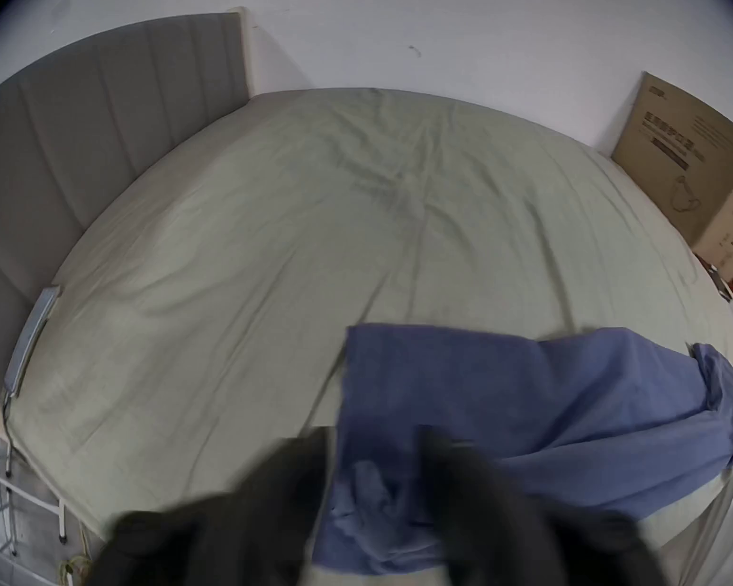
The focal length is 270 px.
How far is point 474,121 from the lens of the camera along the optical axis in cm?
57.6

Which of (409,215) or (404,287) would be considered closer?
(404,287)

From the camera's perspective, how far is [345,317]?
19.2 cm

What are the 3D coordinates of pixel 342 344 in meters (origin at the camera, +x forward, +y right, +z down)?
(0.179, -0.016, 0.035)

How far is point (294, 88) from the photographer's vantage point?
31.38 inches

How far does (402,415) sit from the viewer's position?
148 mm

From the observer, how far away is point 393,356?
0.172m

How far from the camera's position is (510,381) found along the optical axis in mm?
160

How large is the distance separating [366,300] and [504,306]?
11.6cm

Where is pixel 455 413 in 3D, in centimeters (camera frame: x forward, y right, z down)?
(14.9, 5.5, 7.4)

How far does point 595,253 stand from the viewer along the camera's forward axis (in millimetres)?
272

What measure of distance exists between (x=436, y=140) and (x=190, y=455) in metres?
0.542

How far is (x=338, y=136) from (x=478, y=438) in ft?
1.564

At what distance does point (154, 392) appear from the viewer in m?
0.146

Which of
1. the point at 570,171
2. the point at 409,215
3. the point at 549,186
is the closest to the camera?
the point at 409,215

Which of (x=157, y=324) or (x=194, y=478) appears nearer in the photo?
(x=194, y=478)

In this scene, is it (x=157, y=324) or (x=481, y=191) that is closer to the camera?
(x=157, y=324)

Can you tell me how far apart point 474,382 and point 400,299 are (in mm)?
82

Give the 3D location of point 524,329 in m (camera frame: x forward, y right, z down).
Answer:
(0.194, 0.129, 0.027)

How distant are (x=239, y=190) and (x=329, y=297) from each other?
0.217 meters

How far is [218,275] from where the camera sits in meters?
0.216

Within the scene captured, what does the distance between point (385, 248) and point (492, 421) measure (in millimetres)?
165

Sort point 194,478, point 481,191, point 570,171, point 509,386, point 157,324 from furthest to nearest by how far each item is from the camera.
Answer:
point 570,171
point 481,191
point 157,324
point 509,386
point 194,478
